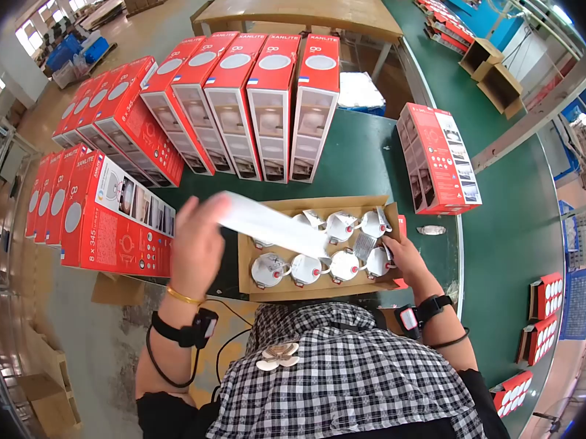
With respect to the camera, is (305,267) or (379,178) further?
(379,178)

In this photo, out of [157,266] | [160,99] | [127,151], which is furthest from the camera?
[157,266]

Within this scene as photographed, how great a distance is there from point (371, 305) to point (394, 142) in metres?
0.50

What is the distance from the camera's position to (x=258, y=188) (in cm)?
59.1

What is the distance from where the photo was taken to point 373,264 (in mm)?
440

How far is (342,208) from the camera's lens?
48.1cm

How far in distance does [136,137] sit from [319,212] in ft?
1.36

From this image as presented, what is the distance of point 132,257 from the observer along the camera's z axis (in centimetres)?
32.8

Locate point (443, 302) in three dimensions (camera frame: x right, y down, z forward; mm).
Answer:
(266, 146, 312)

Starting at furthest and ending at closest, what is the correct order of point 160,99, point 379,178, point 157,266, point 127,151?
point 379,178
point 157,266
point 127,151
point 160,99

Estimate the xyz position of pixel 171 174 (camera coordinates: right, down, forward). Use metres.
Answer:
(-0.317, -0.116, 0.515)

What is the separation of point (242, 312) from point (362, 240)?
1.00 meters

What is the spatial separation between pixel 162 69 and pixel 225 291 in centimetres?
50.3

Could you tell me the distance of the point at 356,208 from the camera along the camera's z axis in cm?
48.5

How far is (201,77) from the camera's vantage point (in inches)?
10.97

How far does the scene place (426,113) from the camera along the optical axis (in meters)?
0.53

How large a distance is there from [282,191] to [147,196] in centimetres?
33.5

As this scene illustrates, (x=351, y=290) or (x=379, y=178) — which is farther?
(x=379, y=178)

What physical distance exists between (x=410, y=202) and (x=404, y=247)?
0.24 m

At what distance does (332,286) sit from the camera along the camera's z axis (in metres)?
0.44

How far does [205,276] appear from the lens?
280 millimetres

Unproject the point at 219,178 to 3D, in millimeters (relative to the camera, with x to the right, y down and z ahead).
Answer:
(-201, -113, 584)
